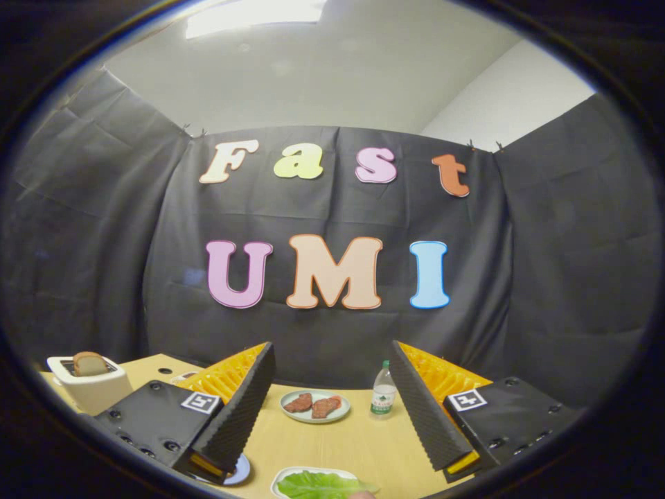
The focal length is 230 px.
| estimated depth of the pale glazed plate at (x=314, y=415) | 0.46m |
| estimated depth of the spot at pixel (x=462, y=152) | 1.04m |
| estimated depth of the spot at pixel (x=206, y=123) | 1.98m |
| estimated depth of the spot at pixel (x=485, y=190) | 0.95m |
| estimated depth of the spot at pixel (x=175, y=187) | 0.97m |
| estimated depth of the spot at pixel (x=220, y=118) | 1.97m |
